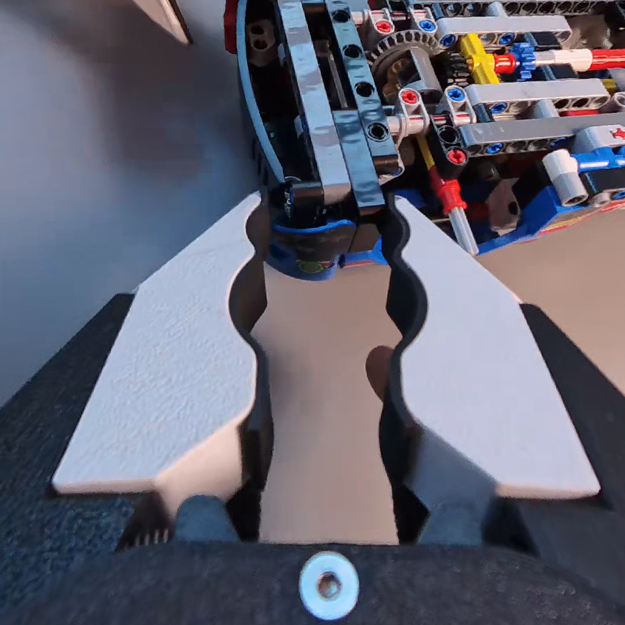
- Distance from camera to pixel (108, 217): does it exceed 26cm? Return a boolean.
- false
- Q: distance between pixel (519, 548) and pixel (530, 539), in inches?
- ~0.2in
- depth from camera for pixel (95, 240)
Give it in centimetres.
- ~18.8cm
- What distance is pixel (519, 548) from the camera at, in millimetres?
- ~65mm
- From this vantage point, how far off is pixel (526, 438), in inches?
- ~2.8in
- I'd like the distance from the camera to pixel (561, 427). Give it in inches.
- ~2.8in
